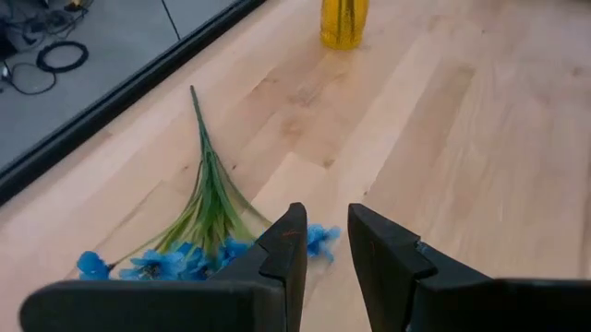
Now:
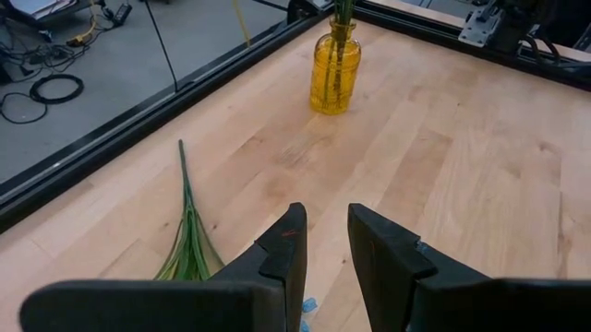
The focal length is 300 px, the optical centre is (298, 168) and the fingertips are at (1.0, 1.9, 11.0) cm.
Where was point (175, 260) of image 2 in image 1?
[199, 197]
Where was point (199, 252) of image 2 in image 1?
[221, 189]
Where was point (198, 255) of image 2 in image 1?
[220, 193]
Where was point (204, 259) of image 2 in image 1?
[226, 196]
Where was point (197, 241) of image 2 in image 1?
[218, 181]
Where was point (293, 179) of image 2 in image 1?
[309, 117]
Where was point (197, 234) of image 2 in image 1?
[218, 176]
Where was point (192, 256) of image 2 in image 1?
[215, 194]
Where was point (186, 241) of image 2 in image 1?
[207, 180]
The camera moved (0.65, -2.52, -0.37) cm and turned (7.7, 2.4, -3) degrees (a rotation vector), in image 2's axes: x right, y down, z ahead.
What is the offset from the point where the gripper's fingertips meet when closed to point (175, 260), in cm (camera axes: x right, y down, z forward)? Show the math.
Match in image 1: (199, 197)
Lens distortion: small
With the camera's turn undone = (199, 197) rotated by (-7.7, -2.4, 3) degrees = (180, 233)
Disparity in y = 233 - 260 = -27 px
Pixels from centre = 233 - 168 = 65 px
Depth = (focal length × move down - pixels from centre × move ahead) / disparity = (300 × (-2.52) - 65 × (-0.37)) / (-27) = (-756 - (-24.05)) / (-27) = -731.95 / (-27) = 27.1 cm
Right of the camera = (x - centre x) × depth / focal length = (175 - 298) × 27.1 / 300 = -11.1 cm
Down from the camera = (y - centre y) × depth / focal length = (260 - 168) × 27.1 / 300 = 8.3 cm
Offset = (right, down, depth) - fingertips = (-11.1, 8.3, 27.1) - (1.0, 1.9, 11.0) = (-12.1, 6.4, 16.1) cm
Between the fingers? no
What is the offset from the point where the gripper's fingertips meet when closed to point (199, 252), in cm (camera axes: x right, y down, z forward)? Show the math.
Match in image 1: (221, 189)
Lens distortion: small
With the camera's turn undone = (221, 189) rotated by (-7.7, -2.4, 3) degrees = (204, 226)
Disparity in y = 226 - 252 = -26 px
Pixels from centre = 226 - 168 = 58 px
Depth = (focal length × move down - pixels from centre × move ahead) / disparity = (300 × (-2.52) - 58 × (-0.37)) / (-26) = (-756 - (-21.46)) / (-26) = -734.54 / (-26) = 28.3 cm
Right of the camera = (x - centre x) × depth / focal length = (199 - 298) × 28.3 / 300 = -9.3 cm
Down from the camera = (y - centre y) × depth / focal length = (252 - 168) × 28.3 / 300 = 7.9 cm
Offset = (right, down, depth) - fingertips = (-9.3, 7.9, 28.3) - (1.0, 1.9, 11.0) = (-10.3, 6.0, 17.3) cm
Between the fingers? no
